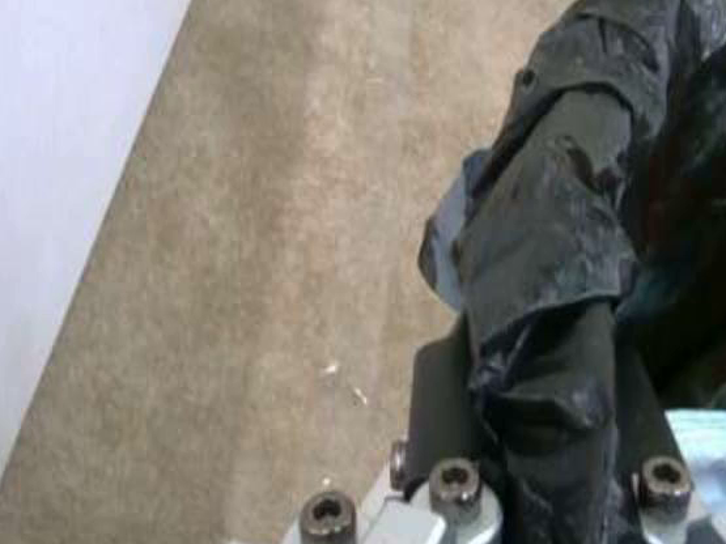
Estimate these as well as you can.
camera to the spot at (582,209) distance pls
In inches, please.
4.2 in.
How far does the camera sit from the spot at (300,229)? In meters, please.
0.602 m.
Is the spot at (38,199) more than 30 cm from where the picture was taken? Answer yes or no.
Yes.
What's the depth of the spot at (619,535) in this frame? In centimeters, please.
8.8 cm.
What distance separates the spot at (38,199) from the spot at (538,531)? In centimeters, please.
40.0 cm.
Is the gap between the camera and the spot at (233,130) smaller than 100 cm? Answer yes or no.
Yes.
